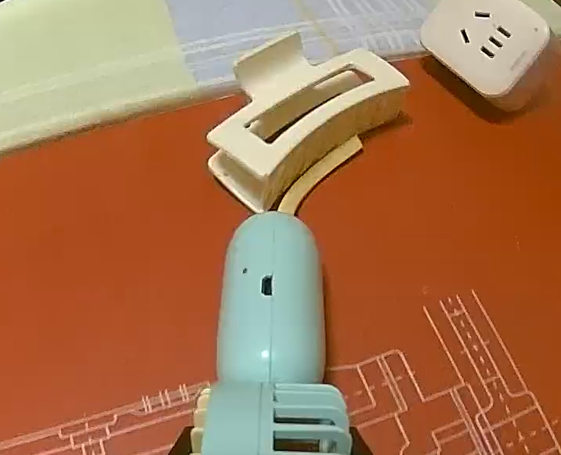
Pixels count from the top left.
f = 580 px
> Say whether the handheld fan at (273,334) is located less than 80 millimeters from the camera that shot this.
No.
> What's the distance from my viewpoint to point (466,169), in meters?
0.241 meters or so.
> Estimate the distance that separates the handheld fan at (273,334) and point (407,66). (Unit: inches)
Roughly 7.2 inches in a straight line.
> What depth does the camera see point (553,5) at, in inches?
Estimated at 12.9 inches.
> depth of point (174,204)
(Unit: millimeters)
Somewhere near 225 millimeters.
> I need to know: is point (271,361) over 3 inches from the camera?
Yes.
